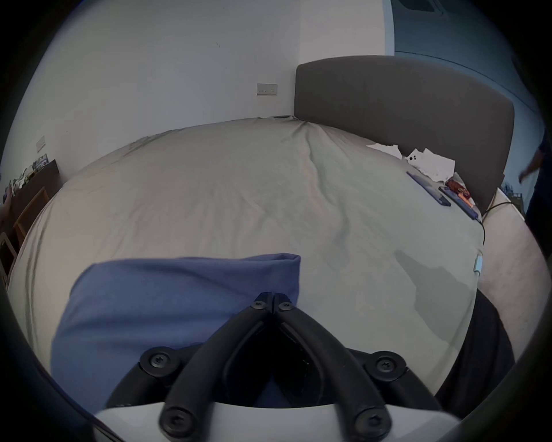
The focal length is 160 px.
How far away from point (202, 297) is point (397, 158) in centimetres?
74.4

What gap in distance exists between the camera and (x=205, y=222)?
197mm

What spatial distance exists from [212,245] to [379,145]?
815 millimetres

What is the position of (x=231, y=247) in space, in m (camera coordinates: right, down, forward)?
(-0.048, 0.027, 0.169)

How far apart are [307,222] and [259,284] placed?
108 mm

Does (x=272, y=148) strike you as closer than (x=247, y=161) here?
No

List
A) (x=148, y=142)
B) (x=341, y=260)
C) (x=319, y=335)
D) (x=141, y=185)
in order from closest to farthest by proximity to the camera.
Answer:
(x=319, y=335) < (x=341, y=260) < (x=141, y=185) < (x=148, y=142)

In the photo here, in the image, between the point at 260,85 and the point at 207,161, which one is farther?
the point at 260,85

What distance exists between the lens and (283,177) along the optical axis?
29.7 centimetres

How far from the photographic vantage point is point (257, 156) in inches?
15.10

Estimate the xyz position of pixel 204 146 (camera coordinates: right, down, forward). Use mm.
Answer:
(-242, -252, 480)

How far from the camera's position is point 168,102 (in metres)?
0.793

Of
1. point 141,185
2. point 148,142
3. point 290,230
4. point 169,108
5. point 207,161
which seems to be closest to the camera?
point 290,230

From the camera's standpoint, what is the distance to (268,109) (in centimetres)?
116.6

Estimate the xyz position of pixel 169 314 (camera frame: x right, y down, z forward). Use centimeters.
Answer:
(-8.7, 7.6, 10.1)

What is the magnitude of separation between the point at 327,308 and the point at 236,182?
240mm

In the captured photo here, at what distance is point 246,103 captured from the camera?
1.063 meters

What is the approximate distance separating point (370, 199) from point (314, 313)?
22.3 centimetres

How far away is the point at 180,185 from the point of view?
27.2cm

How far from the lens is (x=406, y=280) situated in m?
0.137

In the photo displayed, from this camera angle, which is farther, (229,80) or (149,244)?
(229,80)

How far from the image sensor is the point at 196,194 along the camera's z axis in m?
0.248

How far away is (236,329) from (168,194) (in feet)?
0.902
